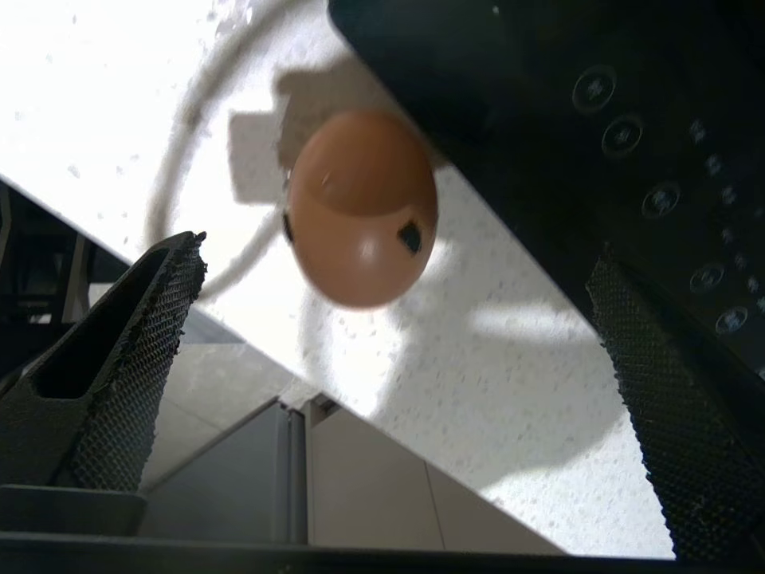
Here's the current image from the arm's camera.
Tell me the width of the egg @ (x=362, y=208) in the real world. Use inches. 1.6
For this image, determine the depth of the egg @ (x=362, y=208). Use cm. 12.8
